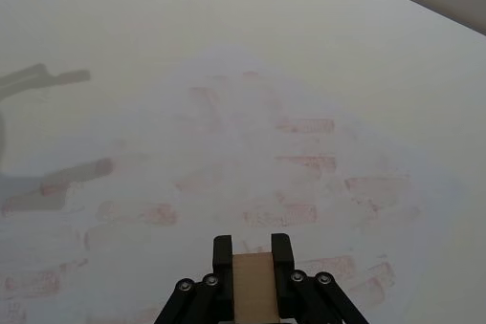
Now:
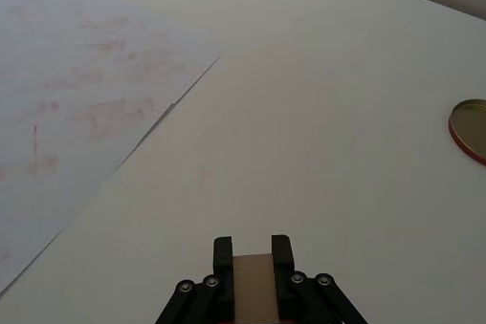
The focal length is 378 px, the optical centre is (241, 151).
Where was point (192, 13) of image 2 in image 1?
[412, 124]
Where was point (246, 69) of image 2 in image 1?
out of view
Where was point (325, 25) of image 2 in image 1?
out of view
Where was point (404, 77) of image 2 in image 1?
out of view
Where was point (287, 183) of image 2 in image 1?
out of view
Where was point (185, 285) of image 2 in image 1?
on the gripper
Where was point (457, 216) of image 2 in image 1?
out of view
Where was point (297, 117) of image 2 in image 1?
out of view
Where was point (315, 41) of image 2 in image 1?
out of view
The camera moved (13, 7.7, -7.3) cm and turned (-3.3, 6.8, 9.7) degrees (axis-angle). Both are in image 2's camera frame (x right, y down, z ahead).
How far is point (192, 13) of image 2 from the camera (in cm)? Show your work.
Match in image 1: (412, 124)
Lens distortion: small
Without the rotation = (412, 124) rotated by (3.3, -6.8, -9.7) degrees = (353, 80)
Shift in x = 353 - 192 = 161 px
Pixels from centre = 353 - 241 = 112 px
Depth = (focal length * move right - pixels from centre * move ahead) / shift = (378 * 13 - 112 * (-7.3)) / 161 = (4914 - (-817.6)) / 161 = 5731.6 / 161 = 35.6 cm
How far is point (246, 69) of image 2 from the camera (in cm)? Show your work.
Match in image 1: out of view, so can't triangulate
Estimated depth ≈ 31.8 cm
